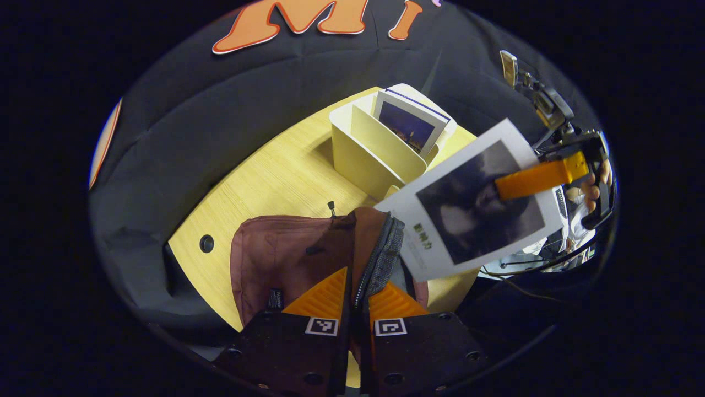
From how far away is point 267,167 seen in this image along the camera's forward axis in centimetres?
45.4

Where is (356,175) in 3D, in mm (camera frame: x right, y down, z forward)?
(12, -70, 410)

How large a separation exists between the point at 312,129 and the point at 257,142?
0.19 m

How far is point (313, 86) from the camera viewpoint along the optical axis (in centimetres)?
38.4

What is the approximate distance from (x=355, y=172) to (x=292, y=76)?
12.27 inches

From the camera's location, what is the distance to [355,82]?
0.50 meters

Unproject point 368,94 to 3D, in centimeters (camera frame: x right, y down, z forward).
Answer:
(6.8, -50.0, 59.5)

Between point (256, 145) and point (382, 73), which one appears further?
point (382, 73)

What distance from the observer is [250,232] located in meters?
0.27

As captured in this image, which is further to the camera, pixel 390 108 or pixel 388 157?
pixel 388 157

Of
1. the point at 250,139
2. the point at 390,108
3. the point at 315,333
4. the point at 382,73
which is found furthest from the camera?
the point at 382,73

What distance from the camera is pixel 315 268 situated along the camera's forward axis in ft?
0.95

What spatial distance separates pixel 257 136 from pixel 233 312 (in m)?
0.52

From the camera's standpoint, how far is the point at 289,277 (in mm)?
273

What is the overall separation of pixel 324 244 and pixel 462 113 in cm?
132.5

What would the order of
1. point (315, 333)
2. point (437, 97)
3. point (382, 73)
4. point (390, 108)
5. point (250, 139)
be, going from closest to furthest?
1. point (315, 333)
2. point (390, 108)
3. point (250, 139)
4. point (382, 73)
5. point (437, 97)

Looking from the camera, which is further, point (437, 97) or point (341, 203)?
point (437, 97)

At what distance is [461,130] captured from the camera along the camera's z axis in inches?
24.82

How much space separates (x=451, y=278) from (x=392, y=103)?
489 millimetres

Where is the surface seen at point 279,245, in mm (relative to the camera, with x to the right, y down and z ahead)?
(-128, 88, 287)

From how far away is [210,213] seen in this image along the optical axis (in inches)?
14.74

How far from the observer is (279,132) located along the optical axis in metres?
0.47

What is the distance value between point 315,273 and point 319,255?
4.0 cm
